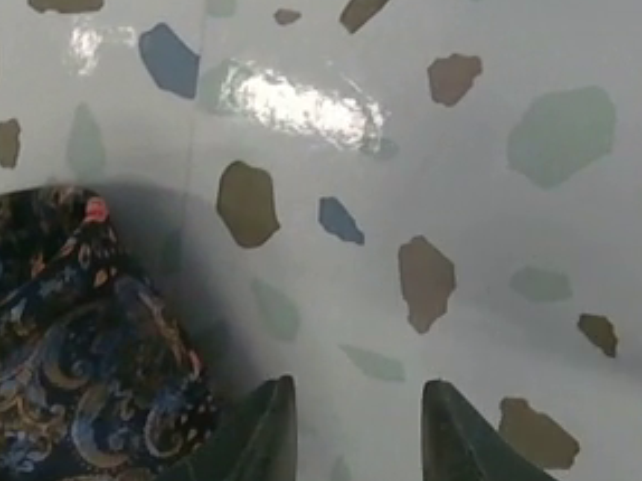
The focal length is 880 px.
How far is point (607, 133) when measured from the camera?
0.506 feet

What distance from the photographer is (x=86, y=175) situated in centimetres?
19.9

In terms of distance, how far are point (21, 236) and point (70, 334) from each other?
0.057 meters

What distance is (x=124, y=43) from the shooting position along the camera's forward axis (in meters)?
0.184

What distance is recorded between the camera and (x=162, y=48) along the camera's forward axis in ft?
0.593

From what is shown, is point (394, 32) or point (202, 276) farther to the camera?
point (202, 276)

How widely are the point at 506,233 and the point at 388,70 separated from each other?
38 mm

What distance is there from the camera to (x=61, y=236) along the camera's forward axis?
7.88 inches

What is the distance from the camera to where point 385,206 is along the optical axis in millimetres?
175

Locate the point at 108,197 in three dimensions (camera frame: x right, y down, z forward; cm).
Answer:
(-4.7, -0.9, 19.9)

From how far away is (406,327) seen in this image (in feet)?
0.601

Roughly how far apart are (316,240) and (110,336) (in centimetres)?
4.6

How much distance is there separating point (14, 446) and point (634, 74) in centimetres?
12.7

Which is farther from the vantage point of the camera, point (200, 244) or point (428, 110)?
point (200, 244)

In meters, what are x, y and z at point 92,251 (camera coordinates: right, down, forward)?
(-0.042, 0.002, 0.166)

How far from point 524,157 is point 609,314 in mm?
35

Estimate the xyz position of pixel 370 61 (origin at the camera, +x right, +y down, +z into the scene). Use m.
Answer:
(0.009, -0.033, 0.166)

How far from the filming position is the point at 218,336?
20.2cm

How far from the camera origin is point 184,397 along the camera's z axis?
17.4cm
